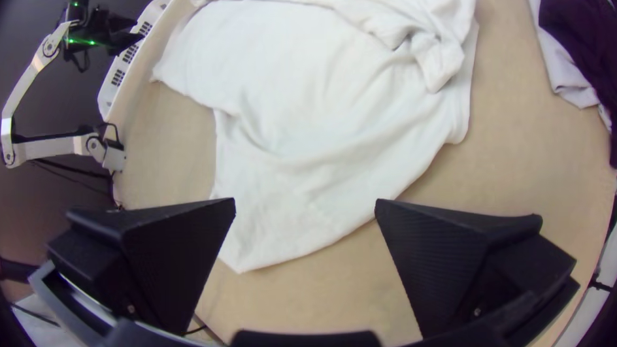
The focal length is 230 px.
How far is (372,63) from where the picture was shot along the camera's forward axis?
227mm

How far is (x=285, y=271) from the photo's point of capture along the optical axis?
0.235 m

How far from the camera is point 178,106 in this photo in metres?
0.352

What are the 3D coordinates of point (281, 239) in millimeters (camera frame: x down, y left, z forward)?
(72, 29, 234)

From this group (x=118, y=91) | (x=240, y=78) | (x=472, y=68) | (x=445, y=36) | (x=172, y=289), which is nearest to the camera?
(x=172, y=289)

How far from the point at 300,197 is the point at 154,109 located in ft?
1.296

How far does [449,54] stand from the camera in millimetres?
158

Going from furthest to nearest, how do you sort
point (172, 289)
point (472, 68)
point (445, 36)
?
point (472, 68), point (445, 36), point (172, 289)

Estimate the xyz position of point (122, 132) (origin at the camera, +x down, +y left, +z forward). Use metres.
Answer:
(-0.096, 0.521, 0.460)

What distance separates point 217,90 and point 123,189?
369 mm

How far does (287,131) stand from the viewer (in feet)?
0.840

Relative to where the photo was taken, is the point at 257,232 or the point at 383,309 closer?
the point at 383,309

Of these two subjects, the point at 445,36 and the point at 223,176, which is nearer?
the point at 445,36

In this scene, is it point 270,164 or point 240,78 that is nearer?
point 270,164

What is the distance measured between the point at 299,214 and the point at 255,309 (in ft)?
0.472

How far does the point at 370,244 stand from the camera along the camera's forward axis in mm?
207

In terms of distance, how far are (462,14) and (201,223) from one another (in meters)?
0.293

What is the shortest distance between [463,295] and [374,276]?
17.0 cm

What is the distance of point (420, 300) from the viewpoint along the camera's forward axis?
68 mm

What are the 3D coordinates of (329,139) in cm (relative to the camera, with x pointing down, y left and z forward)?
(-3.6, -2.2, 23.6)

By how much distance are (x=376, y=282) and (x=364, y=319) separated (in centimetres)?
4.7

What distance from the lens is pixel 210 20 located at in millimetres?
370

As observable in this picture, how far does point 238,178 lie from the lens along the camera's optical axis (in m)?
0.250
